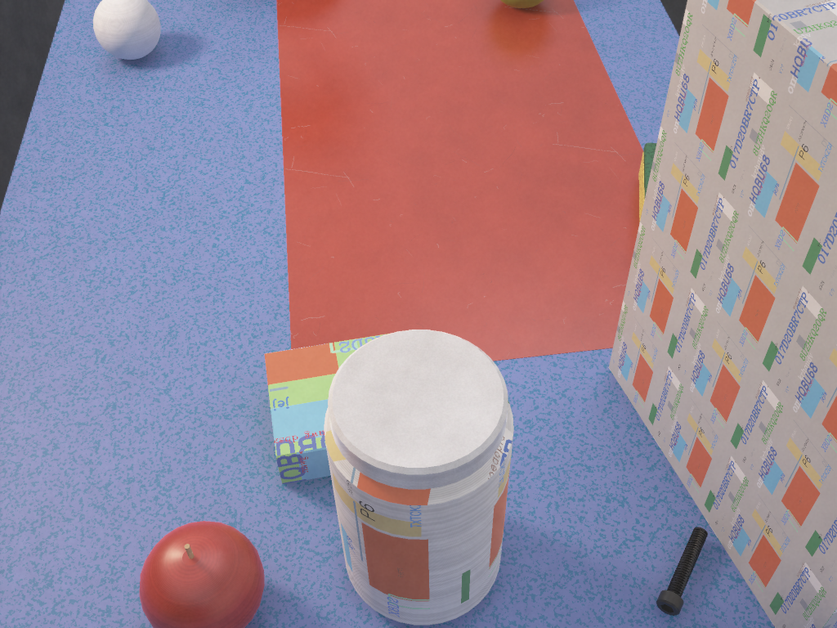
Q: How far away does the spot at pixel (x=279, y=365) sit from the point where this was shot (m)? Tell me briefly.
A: The camera is 0.550 metres from the spot at pixel (x=279, y=365).
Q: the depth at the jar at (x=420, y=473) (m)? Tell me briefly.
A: 0.367 metres, roughly.
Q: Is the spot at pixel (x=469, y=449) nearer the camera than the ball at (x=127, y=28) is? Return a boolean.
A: true
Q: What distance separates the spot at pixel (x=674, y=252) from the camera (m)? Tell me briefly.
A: 0.462 metres from the camera.
